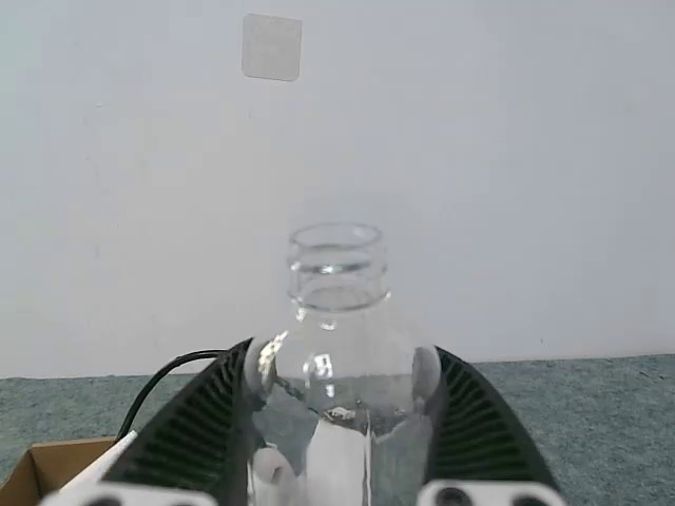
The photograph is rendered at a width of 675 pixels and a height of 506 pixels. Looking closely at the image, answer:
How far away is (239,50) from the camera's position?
47.6 cm

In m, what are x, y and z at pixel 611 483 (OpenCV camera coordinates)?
(0.233, 0.203, 0.420)

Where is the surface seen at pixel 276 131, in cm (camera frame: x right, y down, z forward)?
(-7.5, -13.0, 50.4)

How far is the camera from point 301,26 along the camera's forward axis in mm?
474

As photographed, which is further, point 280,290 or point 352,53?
point 280,290

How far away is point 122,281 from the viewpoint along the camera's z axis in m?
0.550

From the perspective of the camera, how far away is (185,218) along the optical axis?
1.733 feet

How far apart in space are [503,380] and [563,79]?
1.136 feet

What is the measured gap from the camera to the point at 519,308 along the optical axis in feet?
1.952

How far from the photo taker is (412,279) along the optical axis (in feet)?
1.877

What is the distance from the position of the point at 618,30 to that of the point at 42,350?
2.448 feet

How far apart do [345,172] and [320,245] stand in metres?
0.089

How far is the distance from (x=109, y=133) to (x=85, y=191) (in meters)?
0.069

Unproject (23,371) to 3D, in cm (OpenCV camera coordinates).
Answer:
(-39.5, 14.4, 58.0)

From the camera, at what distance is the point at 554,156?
53.9cm

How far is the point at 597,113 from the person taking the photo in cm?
52.8

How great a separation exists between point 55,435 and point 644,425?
1.992 ft

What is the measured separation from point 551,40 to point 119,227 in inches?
19.86

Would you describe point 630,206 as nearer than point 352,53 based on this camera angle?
No

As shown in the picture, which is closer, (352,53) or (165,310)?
(352,53)

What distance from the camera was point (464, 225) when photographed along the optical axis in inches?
21.85
